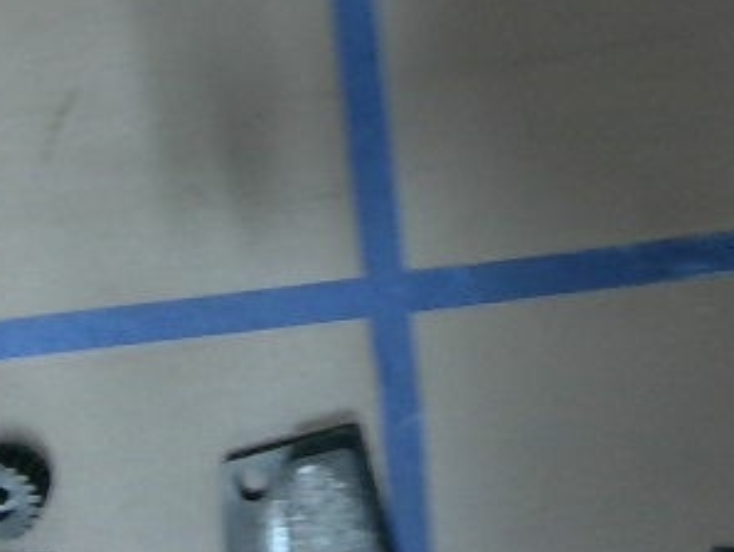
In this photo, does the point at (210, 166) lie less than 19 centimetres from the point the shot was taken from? Nope.
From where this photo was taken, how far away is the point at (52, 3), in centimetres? Around 27.1 centimetres.
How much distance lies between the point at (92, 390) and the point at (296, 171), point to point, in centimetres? Around 8.0 centimetres.
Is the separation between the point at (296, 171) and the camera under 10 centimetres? Nope.
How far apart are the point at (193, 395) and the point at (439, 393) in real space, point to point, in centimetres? Around 6.4 centimetres.
